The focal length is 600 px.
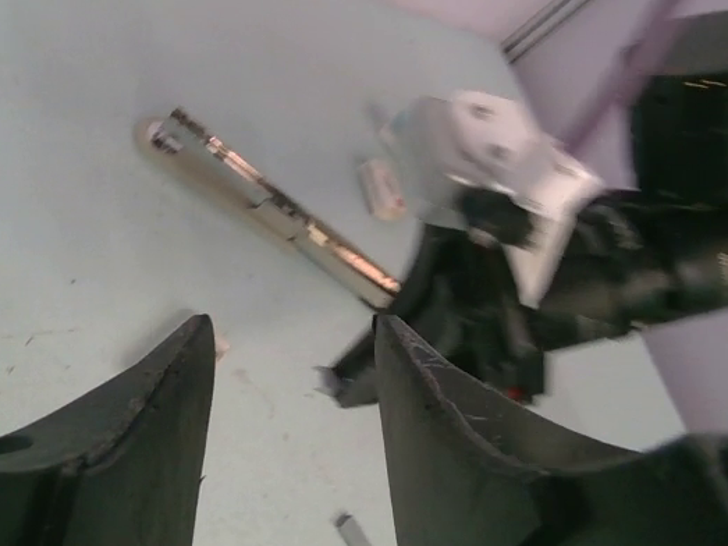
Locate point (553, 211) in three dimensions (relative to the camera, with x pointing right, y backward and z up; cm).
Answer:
(5.5, -18.2, 1.8)

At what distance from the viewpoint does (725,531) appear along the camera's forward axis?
0.113ft

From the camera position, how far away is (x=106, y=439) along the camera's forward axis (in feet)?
0.235

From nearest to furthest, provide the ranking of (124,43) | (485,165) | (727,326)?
1. (485,165)
2. (124,43)
3. (727,326)

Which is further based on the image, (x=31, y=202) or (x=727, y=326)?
(x=727, y=326)

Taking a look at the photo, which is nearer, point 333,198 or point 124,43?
point 124,43

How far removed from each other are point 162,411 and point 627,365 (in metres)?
0.759

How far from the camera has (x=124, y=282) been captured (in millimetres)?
374

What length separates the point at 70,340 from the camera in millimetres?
337

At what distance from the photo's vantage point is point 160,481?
88 mm

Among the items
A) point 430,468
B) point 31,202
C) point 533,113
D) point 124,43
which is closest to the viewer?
point 430,468

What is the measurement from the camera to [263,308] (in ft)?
1.443

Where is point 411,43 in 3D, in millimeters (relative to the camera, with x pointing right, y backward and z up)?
(58, -757, 289)

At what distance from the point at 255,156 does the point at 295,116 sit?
0.260ft

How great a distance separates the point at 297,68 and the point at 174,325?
12.40 inches

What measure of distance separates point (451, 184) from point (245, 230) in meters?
0.293

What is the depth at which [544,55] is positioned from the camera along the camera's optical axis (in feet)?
3.055

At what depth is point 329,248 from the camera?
47.5 centimetres

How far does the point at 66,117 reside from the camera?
1.294ft

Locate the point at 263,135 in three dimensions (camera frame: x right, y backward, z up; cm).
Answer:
(-8.9, -51.6, 12.0)

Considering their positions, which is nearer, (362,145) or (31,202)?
(31,202)

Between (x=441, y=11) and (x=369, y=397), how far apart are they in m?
0.671

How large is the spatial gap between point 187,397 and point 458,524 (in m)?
0.056
